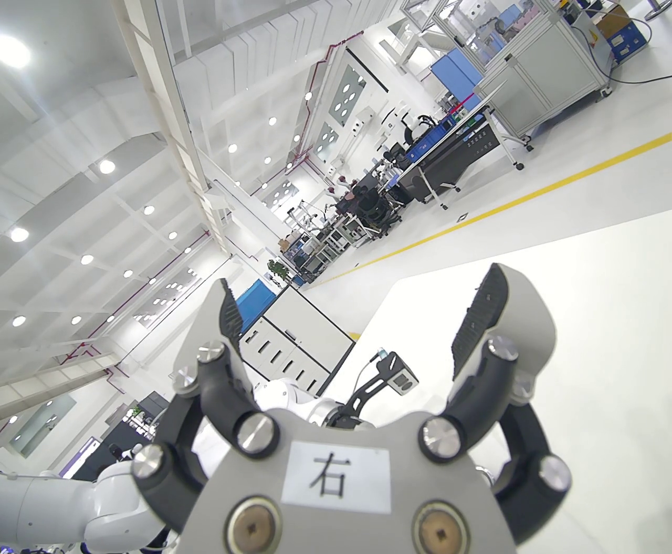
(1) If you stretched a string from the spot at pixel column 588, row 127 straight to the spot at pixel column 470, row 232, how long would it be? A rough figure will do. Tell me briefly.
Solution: Estimated: 1.2 m.
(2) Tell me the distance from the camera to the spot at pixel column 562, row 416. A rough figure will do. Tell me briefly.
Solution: Somewhere near 0.2 m.
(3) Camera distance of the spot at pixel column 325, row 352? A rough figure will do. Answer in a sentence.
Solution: Its depth is about 2.1 m.
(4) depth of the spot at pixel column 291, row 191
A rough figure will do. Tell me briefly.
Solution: Looks like 5.4 m.
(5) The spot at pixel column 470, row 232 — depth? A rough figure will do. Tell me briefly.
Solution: Estimated at 2.3 m.
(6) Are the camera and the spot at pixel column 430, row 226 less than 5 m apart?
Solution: Yes
